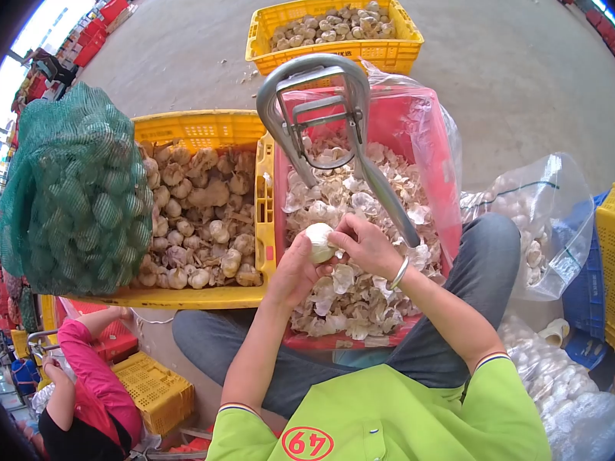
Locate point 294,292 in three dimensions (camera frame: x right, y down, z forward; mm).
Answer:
(-21, 96, 357)

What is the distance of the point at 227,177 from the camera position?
61.8cm

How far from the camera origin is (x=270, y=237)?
427mm

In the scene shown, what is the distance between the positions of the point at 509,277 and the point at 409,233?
0.605 ft

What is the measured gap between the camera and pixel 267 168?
440 millimetres

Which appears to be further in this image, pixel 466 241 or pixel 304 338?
pixel 304 338

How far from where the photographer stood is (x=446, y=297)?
28.3 centimetres

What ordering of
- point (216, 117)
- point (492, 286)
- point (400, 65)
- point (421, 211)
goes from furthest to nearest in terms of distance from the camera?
point (400, 65), point (421, 211), point (216, 117), point (492, 286)

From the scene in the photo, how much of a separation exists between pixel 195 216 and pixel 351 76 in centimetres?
55.6

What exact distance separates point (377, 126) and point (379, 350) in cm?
58.1

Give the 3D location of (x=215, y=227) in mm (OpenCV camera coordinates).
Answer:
(-225, -9, 551)

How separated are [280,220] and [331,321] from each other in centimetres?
23.6

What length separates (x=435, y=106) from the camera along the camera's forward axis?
1.554 ft

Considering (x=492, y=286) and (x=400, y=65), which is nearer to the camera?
(x=492, y=286)

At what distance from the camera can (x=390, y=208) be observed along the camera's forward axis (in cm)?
29.0

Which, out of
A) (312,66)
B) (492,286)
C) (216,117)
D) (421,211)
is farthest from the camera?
(421,211)

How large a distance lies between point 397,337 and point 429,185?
35.6 centimetres

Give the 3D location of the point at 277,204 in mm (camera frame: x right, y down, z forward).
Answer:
(-66, -56, 509)

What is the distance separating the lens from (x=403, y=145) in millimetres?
571

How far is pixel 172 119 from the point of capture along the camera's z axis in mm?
417

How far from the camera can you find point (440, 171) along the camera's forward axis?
1.523 feet

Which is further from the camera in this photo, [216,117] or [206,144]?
[206,144]

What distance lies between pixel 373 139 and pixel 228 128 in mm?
390
